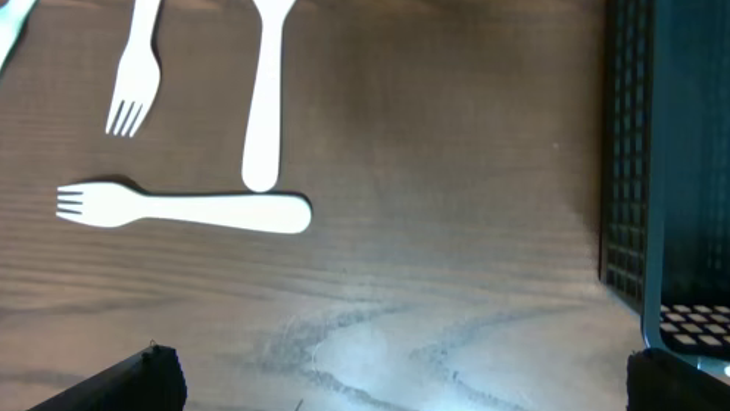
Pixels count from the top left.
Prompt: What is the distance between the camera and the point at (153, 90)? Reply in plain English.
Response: The camera is separated from the point at (153, 90) by 304 millimetres.

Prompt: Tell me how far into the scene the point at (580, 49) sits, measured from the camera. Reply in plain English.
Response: The distance between the lens and the point at (580, 49) is 285 millimetres.

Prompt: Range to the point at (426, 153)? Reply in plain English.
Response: The point at (426, 153) lies at roughly 294 millimetres from the camera.

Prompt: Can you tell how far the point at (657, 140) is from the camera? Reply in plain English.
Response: The scene depth at the point at (657, 140) is 203 millimetres.

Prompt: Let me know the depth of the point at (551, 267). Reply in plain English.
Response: The distance between the lens and the point at (551, 267) is 289 millimetres.

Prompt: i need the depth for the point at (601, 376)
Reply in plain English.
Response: The camera's distance to the point at (601, 376) comes out to 288 millimetres.

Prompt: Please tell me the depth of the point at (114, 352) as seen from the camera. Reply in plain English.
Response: From the lens, the point at (114, 352) is about 311 millimetres away.

